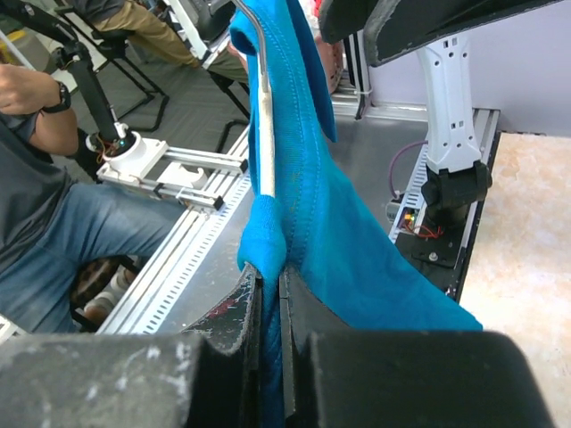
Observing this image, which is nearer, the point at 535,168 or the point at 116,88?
the point at 535,168

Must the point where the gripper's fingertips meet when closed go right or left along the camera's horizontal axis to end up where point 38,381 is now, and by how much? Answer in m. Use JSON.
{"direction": "left", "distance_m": 0.018}

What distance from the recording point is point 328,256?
0.172 meters

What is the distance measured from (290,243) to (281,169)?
3.6cm

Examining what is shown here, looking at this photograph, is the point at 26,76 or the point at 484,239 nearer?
the point at 484,239

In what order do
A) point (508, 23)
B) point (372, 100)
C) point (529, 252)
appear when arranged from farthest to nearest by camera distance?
point (372, 100), point (508, 23), point (529, 252)

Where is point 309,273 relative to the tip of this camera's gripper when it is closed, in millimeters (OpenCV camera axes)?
(14, 4, 1)

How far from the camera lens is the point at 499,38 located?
2.118 feet

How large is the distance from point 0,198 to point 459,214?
1.013 m

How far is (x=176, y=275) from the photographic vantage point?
0.726 meters

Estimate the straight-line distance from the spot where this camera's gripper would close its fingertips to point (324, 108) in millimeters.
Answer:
123

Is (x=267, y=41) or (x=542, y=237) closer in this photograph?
(x=267, y=41)

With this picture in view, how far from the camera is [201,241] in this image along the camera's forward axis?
76.2cm

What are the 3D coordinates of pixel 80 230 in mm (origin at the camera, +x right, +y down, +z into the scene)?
(-574, 38, 973)

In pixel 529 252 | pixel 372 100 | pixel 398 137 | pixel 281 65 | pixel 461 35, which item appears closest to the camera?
pixel 281 65

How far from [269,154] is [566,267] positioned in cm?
58.3

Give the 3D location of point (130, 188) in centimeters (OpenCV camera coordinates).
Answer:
(-41.9, -7.7, 94.2)

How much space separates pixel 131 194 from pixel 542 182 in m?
0.991

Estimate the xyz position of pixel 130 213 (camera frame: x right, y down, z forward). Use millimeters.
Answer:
(-443, -10, 997)

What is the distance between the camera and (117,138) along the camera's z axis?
0.888 m

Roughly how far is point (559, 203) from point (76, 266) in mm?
1154

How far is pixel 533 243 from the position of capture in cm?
56.3

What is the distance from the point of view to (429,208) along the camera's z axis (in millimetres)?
602

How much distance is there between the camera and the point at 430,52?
42.3 centimetres

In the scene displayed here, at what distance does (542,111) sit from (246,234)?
2.691 feet

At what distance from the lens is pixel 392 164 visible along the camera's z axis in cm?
73.7

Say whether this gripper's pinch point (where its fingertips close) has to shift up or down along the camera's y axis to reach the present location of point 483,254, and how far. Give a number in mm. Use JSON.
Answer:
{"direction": "down", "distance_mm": 42}
